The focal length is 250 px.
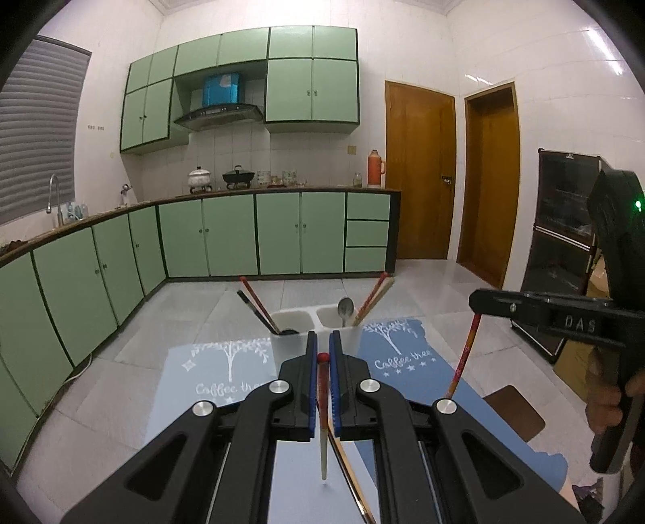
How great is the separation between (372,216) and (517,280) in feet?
4.660

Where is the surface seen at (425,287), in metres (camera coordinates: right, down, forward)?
(0.886, 0.112, 2.000)

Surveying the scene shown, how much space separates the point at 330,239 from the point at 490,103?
233.9cm

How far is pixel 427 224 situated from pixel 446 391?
2553 mm

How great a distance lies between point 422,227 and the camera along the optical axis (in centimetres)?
260.8

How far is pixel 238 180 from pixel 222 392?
200.3 centimetres

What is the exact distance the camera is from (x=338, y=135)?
2180 millimetres

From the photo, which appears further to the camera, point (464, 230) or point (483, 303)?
point (464, 230)

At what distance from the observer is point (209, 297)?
5.864 ft

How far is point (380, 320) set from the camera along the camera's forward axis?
1.535 metres

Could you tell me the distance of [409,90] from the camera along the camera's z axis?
2.002m

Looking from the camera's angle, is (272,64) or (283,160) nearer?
(272,64)

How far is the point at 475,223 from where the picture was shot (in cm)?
244.8

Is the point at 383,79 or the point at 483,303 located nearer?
the point at 483,303

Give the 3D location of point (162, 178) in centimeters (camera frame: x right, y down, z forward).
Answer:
(-174.8, -104.8, 214.4)

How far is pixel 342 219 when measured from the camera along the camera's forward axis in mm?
1967

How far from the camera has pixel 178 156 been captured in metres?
2.090

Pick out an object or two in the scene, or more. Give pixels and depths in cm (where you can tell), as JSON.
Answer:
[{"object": "red-tipped chopstick", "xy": [323, 419]}, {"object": "desk", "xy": [290, 476], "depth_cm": 24.0}, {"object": "metal spoon", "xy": [346, 310], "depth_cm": 42.1}]
